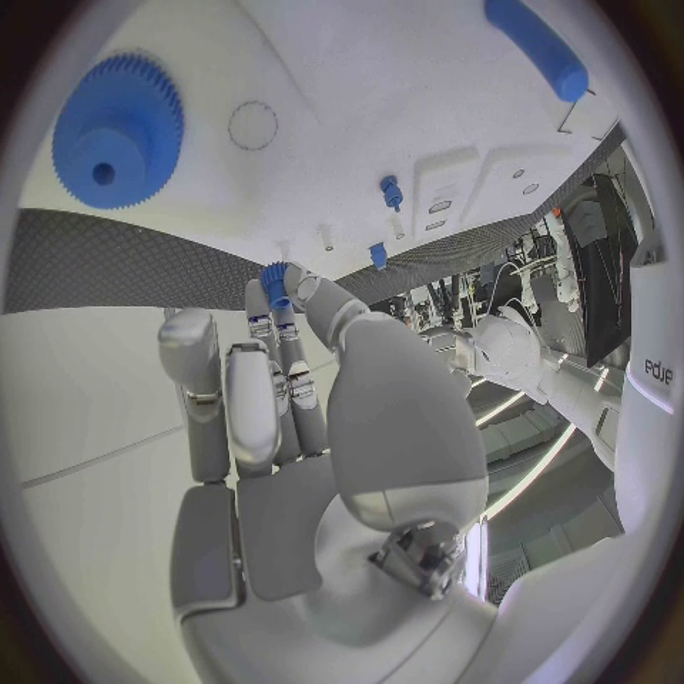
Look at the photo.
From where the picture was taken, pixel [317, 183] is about 0.118 m away.
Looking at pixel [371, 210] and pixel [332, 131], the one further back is pixel [371, 210].
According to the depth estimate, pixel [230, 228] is 0.131 m from the camera.
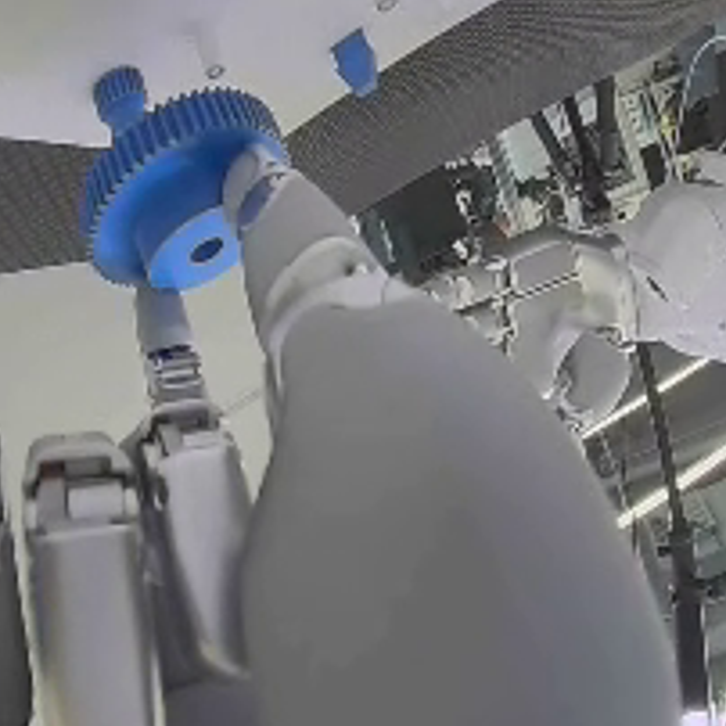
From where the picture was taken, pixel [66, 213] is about 0.266 m away.
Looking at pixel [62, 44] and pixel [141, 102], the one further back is pixel [141, 102].
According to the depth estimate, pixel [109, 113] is 0.170 m from the camera.
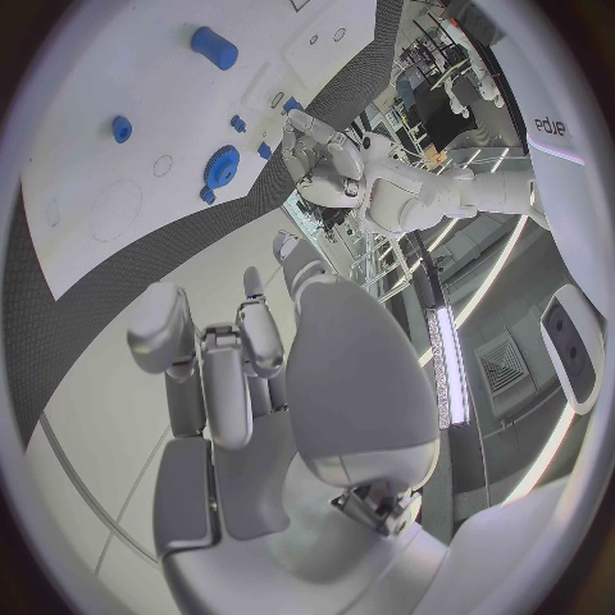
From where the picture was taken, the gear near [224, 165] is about 0.208 m away.
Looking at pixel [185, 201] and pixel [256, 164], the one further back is pixel [256, 164].
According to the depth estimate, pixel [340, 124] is 0.460 m from the camera.
